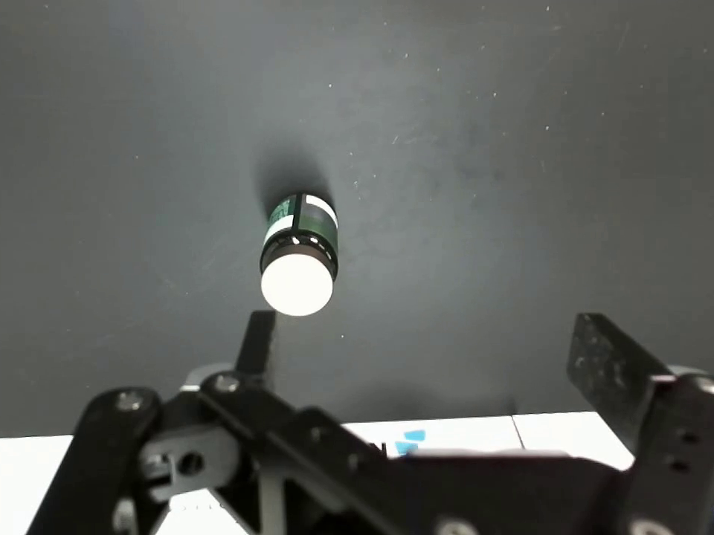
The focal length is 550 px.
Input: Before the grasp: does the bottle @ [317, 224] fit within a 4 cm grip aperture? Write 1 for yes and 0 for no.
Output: 0
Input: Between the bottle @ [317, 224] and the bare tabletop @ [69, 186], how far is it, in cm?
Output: Somewhere around 23.7 cm.
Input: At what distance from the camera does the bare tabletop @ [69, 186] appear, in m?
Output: 0.499 m.
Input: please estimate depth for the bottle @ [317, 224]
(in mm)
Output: About 449 mm.
